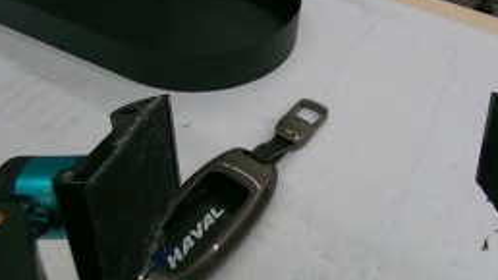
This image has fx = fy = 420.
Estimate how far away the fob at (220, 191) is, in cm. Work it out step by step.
Real size ~ 3.8 cm
Opposite edges: (197, 173), (256, 220)
Size in pixels = sqrt((256 - 197)**2 + (220 - 173)**2) = 75 px
Distance from the camera = focal length * real size / size in pixels = 420 * 3.8 / 75 = 21.3 cm
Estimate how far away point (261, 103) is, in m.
0.27
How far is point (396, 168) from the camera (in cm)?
24.5
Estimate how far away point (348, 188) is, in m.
0.23
